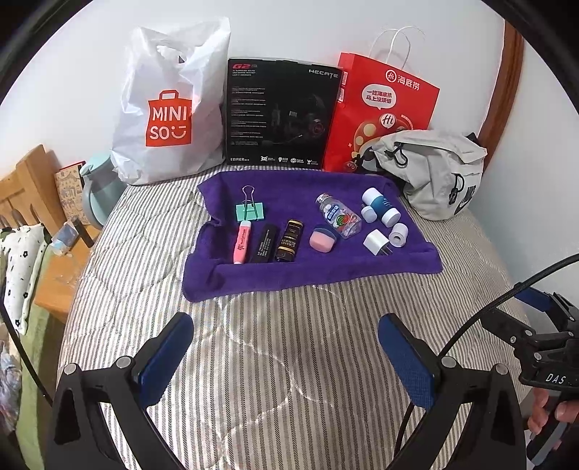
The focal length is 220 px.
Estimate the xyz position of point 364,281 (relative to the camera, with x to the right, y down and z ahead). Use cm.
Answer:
(11.0, 4.3, 29.8)

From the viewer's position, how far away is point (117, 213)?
0.330 metres

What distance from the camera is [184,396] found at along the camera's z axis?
0.583 feet

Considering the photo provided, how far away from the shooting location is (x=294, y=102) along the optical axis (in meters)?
0.352

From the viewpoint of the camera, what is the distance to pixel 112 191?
38.1 cm

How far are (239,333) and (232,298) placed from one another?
0.154 feet

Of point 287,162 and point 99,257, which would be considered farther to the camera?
point 287,162

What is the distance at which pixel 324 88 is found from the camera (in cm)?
33.0

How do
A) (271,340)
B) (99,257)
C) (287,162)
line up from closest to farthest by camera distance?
1. (271,340)
2. (99,257)
3. (287,162)

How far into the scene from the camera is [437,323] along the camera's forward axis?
0.259m

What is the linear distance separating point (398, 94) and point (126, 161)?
557mm

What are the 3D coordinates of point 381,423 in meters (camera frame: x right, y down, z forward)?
(0.107, 0.191, 0.174)

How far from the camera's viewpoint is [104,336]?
19.6 centimetres

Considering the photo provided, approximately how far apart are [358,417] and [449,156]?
1.455ft

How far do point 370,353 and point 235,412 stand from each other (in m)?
0.166

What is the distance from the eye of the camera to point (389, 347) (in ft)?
0.296

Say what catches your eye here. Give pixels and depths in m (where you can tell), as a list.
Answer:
- green clip [249,212]: 0.337 m
- striped bed [289,362]: 0.220 m
- clear bottle [338,217]
- white plug [376,243]: 0.311 m
- purple towel [253,275]: 0.255 m

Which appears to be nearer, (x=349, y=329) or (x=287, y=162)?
(x=349, y=329)
